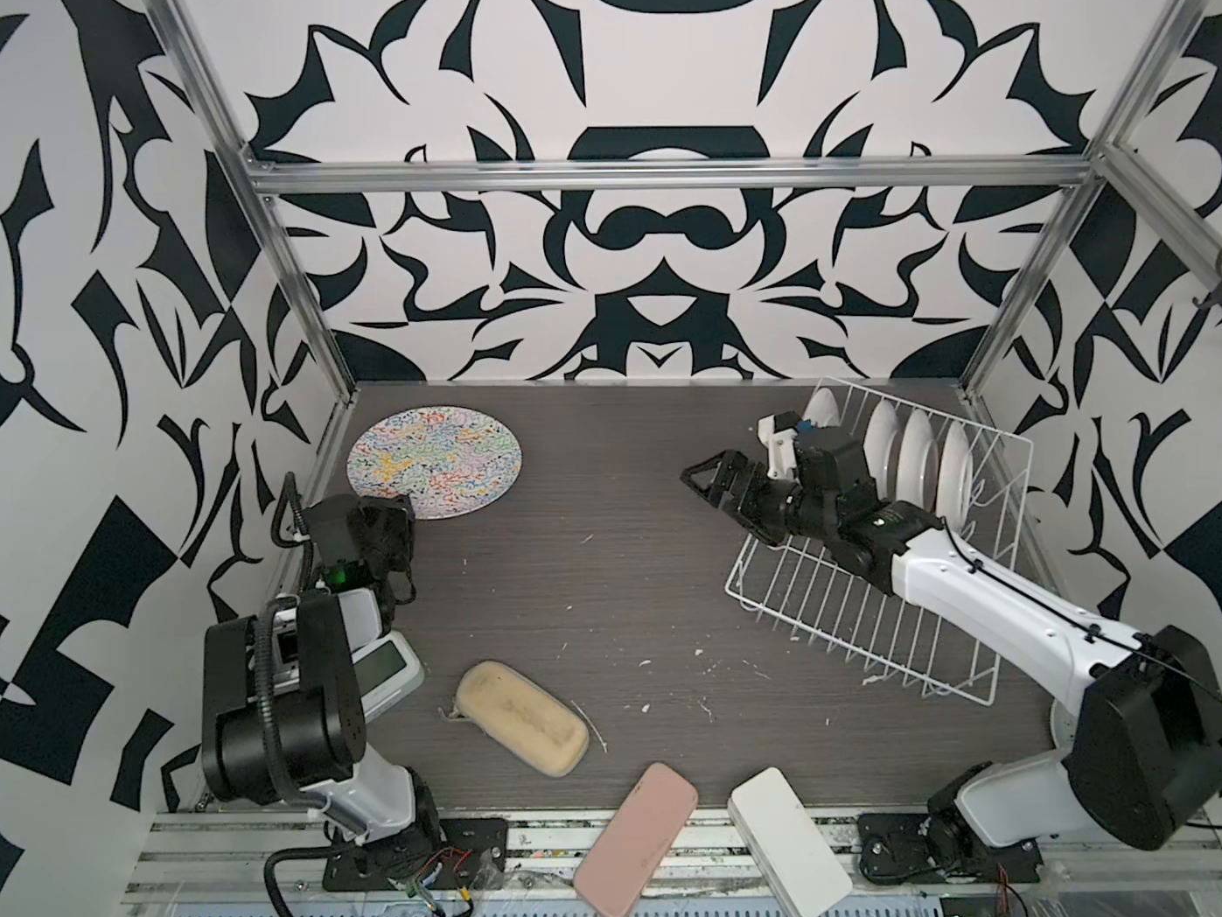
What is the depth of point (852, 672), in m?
0.88
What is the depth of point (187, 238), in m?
0.85
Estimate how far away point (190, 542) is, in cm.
85.9
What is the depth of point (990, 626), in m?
0.52
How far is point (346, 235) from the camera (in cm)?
105.7
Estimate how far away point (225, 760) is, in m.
0.45
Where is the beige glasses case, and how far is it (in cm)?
(523, 717), 81.7 cm
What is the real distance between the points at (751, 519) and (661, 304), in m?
0.54
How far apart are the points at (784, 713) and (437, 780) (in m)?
0.45
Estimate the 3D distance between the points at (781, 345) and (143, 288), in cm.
96.8
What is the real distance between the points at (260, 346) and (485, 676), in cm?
62.3
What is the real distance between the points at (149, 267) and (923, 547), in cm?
90.5
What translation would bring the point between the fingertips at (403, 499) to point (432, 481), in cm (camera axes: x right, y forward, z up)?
3.1, 3.6, 2.4
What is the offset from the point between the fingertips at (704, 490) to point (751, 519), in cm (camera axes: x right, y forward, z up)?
4.3, -9.2, -2.7
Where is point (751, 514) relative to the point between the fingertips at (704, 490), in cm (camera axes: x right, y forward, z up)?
4.2, -9.5, -2.1
